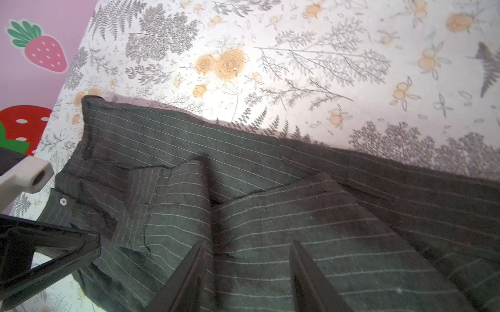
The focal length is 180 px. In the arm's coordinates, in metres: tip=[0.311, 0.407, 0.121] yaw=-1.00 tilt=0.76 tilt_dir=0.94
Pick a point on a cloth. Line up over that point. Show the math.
Cloth: pixel (165, 180)
Spot straight below the gripper: (275, 226)
Offset right in the image: about -0.146 m
Offset up in the image: about 0.049 m
Image right, in the arm's axes = (cos(yaw), sin(yaw)) = (cos(-1.00), sin(-1.00)) = (0.540, -0.841)
Image up, in the arm's axes = (-sin(yaw), cos(yaw)) = (0.841, 0.540)
Move = offset right * image right + offset up * image up = -0.146 * (0.540, -0.841) + 0.049 * (0.841, 0.540) = (-0.038, 0.149) m
Target = tip + move = (0.311, 0.407) + (-0.038, 0.149) = (0.273, 0.556) m
Length of the move = sqrt((-0.038)^2 + 0.149^2) = 0.154 m
Lined up to begin with (within 0.02 m)? 0.154 >= 0.02, so no
